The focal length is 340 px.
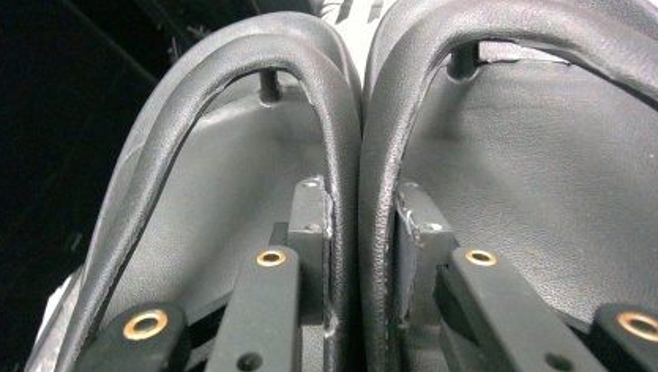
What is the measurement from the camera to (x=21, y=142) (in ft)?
2.910

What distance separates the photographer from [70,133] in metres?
0.986

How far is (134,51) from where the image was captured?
1.096 m

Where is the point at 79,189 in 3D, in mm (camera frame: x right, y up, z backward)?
(-772, -12, -1051)

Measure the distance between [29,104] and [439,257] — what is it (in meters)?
1.158

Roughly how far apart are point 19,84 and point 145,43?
384 millimetres

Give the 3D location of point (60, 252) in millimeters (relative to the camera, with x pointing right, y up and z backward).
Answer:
(-830, -208, -1049)

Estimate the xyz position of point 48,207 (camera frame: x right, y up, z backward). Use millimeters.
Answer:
(-815, -62, -984)

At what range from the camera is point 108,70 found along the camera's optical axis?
1038 mm

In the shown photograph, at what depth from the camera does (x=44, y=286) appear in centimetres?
103.2

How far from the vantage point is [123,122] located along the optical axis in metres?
1.124

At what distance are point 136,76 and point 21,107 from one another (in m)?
0.339

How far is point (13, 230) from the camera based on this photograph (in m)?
0.923

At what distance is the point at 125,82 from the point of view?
1.097m

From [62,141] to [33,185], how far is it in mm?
141

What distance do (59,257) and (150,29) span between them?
0.782 metres

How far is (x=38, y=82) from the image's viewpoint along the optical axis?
887mm

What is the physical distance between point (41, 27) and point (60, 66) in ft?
0.324
